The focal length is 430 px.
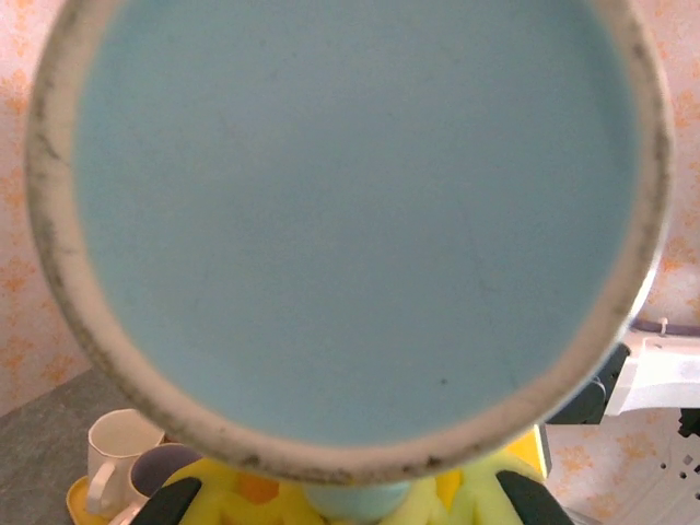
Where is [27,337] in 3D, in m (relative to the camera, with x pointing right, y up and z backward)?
(-0.482, -0.112, -0.648)

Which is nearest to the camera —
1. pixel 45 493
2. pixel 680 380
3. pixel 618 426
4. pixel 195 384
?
pixel 195 384

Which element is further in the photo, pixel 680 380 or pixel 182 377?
pixel 680 380

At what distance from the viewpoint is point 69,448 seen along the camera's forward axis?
614 millimetres

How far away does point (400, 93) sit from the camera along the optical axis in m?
0.05

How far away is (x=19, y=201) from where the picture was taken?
57.6 cm

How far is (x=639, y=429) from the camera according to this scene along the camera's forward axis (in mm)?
639

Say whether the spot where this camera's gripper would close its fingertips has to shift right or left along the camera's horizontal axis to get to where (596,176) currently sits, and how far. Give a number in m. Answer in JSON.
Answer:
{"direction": "right", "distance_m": 0.030}

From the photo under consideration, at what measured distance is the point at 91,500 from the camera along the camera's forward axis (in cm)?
45.6

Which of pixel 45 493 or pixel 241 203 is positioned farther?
pixel 45 493

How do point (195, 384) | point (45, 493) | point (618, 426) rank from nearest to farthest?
1. point (195, 384)
2. point (45, 493)
3. point (618, 426)

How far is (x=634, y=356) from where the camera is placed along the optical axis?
29.4cm

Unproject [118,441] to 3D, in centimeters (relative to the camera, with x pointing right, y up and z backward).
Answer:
(-27.7, -21.8, -52.3)

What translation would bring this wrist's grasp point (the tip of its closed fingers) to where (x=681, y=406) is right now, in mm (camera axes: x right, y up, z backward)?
(255, -74, -230)

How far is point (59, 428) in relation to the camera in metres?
0.65

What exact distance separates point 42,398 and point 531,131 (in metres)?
0.86

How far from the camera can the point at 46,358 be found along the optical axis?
692 mm

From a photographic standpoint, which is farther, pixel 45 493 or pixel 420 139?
pixel 45 493

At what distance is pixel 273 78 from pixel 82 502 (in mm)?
663

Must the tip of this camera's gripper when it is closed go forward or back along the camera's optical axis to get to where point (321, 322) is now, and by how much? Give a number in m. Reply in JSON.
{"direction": "back", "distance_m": 0.040}

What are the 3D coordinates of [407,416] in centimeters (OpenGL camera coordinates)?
(0.7, -1.8, -5.0)

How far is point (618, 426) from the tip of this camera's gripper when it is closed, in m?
0.73

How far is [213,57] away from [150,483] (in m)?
0.54

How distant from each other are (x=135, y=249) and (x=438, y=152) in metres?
0.04

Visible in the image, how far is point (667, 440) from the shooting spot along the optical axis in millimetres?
628

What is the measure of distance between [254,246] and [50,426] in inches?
30.45
